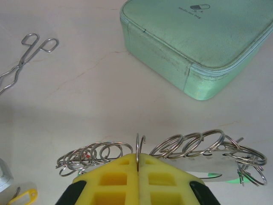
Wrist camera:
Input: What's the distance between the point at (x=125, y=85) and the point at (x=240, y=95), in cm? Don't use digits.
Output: Twenty-three centimetres
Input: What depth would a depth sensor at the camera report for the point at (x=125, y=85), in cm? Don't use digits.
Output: Thirty-six centimetres
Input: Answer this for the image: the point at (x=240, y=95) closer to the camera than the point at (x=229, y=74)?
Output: No
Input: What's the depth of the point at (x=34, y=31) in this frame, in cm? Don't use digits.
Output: Forty-seven centimetres
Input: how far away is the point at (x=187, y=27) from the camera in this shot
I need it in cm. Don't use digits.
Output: Thirty centimetres
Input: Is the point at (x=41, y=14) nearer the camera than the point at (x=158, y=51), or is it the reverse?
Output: The point at (x=158, y=51)
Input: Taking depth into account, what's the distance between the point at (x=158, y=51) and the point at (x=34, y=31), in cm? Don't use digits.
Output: Thirty-nine centimetres
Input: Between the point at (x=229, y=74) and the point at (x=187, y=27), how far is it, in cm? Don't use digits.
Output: Eleven centimetres
